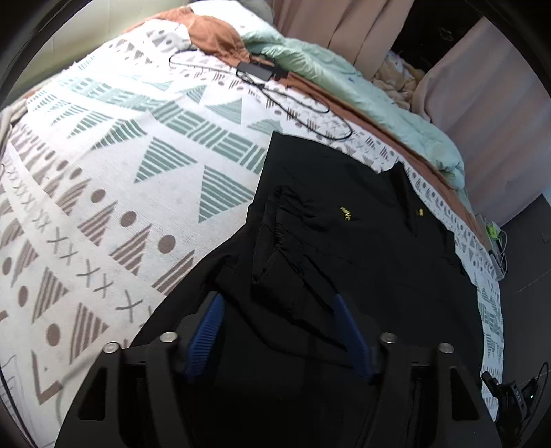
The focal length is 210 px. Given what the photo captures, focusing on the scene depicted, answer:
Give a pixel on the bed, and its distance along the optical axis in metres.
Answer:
[121,172], 0.167 metres

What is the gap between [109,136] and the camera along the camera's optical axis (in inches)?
6.90

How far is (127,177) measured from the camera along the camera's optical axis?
0.169 metres

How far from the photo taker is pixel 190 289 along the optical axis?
0.127m

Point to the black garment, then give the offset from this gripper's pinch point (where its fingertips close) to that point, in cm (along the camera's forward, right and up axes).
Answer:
(344, 241), offset (8.3, 7.1, 3.3)

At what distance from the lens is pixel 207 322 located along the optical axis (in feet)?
0.291

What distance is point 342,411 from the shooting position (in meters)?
0.123

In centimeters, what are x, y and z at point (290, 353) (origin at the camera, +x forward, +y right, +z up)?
(13.8, 1.0, -8.2)

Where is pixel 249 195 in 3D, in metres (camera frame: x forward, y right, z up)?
(0.222, -0.028, 0.047)

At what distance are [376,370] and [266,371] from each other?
88 millimetres

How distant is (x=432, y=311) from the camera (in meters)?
0.213

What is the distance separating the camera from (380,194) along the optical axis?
0.298 m

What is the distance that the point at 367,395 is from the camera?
13.7 centimetres

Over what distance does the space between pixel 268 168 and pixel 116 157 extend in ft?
0.571

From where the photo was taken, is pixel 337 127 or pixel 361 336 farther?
pixel 337 127

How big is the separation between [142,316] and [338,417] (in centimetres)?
16.9

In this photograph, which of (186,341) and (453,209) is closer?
(186,341)

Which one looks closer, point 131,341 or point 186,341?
point 186,341

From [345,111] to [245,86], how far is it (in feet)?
1.049
